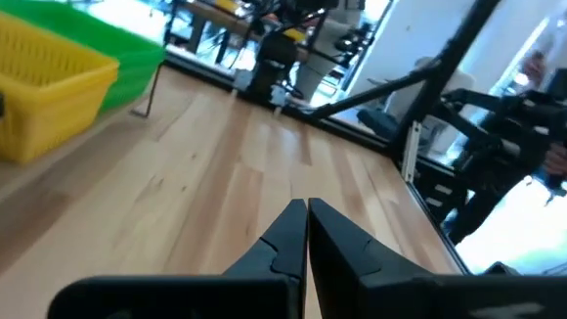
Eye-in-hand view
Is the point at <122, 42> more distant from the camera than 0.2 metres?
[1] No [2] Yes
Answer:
2
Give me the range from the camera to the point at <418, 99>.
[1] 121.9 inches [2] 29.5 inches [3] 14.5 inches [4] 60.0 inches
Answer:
2
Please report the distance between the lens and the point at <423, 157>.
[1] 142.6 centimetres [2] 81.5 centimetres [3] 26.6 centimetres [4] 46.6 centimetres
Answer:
2
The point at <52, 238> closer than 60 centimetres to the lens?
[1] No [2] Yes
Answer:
2
